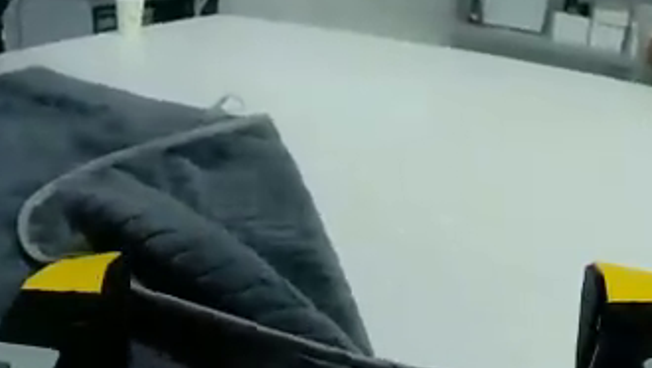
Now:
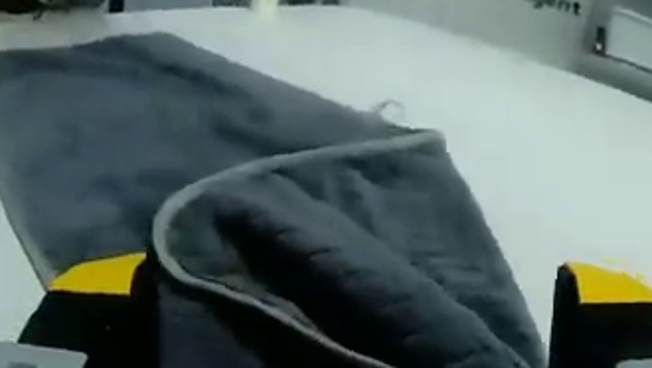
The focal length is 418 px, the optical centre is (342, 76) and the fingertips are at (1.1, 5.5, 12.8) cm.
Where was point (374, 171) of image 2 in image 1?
[202, 156]
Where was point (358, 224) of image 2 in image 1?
[184, 203]
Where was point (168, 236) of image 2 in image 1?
[30, 230]
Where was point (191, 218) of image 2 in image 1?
[46, 213]
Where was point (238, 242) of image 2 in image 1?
[85, 229]
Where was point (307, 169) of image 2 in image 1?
[139, 161]
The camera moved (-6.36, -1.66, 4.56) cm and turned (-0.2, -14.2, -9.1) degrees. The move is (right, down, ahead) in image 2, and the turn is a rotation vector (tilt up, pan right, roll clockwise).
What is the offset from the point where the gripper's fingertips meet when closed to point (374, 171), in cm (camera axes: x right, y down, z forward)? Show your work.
Match in image 1: (202, 156)
Lens distortion: too large to triangulate
Estimated depth ≈ 30.2 cm
Right of the camera ≈ 2.4 cm
Down from the camera ≈ 7.0 cm
From the fingertips = (right, down, depth) - fingertips = (2.4, 7.0, 30.2) - (1.1, 5.5, 12.8) = (1.3, 1.5, 17.4) cm
Is that point where the fingertips would close? no
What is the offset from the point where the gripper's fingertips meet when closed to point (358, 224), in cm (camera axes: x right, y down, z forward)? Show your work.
Match in image 1: (184, 203)
Lens distortion: too large to triangulate
Estimated depth ≈ 24.6 cm
Right of the camera ≈ 1.0 cm
Down from the camera ≈ 9.1 cm
From the fingertips = (right, down, depth) - fingertips = (1.0, 9.1, 24.6) - (1.1, 5.5, 12.8) = (-0.1, 3.6, 11.8) cm
Is that point where the fingertips would close? no
